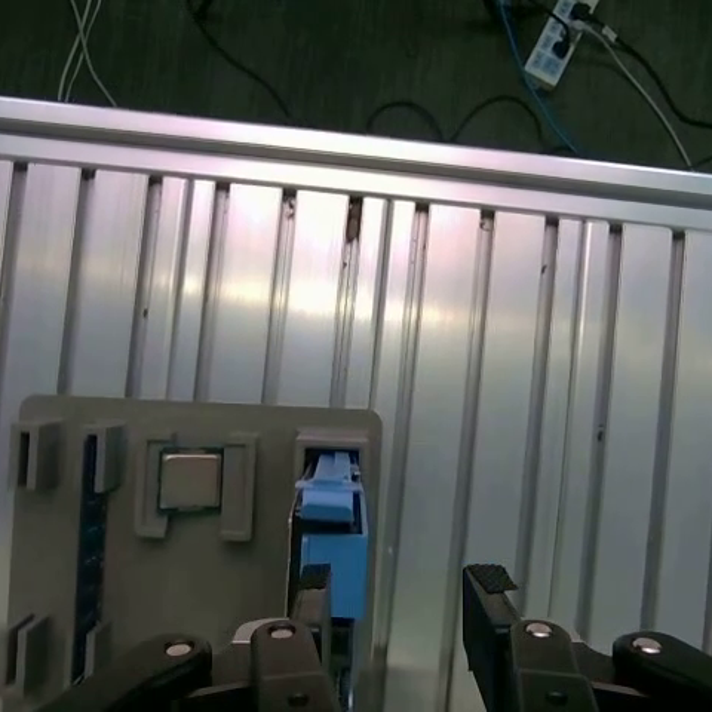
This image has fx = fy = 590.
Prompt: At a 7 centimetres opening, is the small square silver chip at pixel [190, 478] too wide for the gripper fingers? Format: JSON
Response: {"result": false}

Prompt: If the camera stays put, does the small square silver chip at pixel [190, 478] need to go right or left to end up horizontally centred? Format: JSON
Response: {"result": "right"}

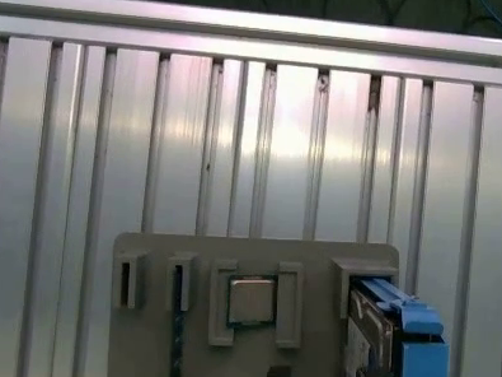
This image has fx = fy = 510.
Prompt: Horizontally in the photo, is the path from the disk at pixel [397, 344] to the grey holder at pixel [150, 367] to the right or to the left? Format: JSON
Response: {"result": "left"}

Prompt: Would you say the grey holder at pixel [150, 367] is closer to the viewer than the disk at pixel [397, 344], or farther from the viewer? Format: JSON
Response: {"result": "farther"}

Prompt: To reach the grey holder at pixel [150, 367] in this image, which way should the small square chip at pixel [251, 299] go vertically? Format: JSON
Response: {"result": "down"}

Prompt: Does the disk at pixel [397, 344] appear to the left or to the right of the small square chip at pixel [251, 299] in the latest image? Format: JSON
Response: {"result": "right"}

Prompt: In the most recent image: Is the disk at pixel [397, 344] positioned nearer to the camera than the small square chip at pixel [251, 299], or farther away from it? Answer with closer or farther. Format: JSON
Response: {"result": "closer"}

